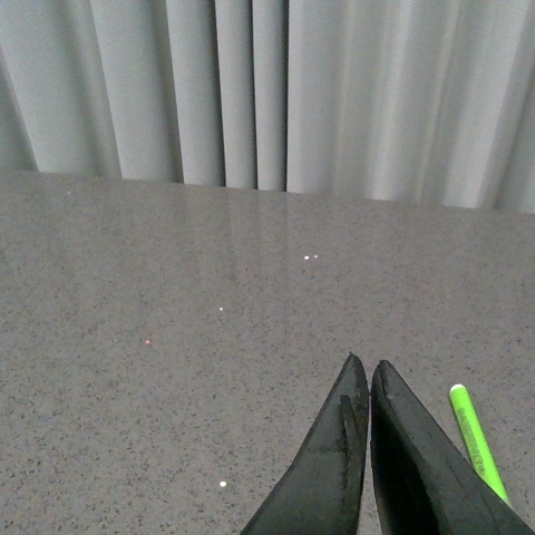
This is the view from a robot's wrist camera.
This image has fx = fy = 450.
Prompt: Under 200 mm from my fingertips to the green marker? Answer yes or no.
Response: No.

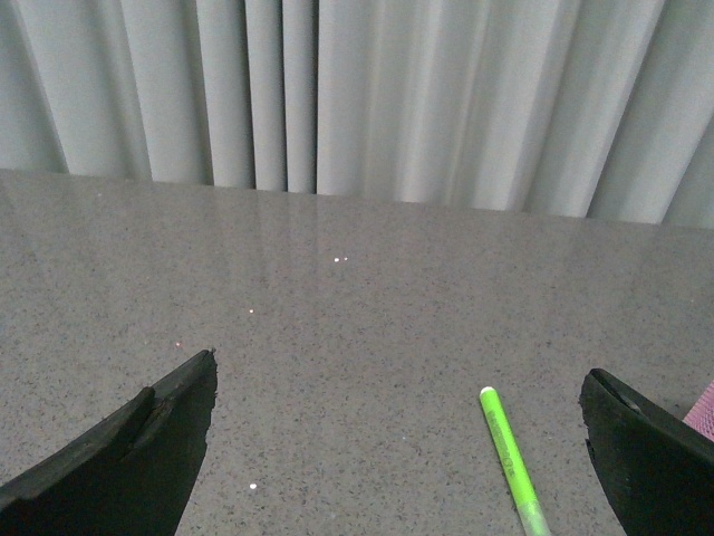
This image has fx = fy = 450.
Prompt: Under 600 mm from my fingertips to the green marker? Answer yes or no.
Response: Yes.

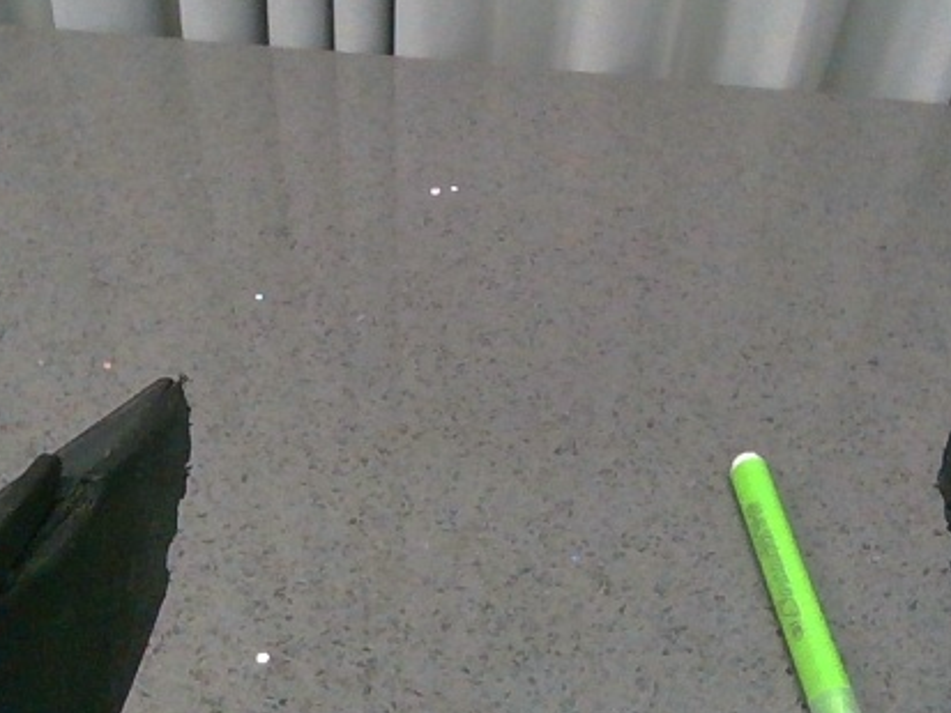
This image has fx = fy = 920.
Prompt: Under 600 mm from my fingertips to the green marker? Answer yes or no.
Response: Yes.

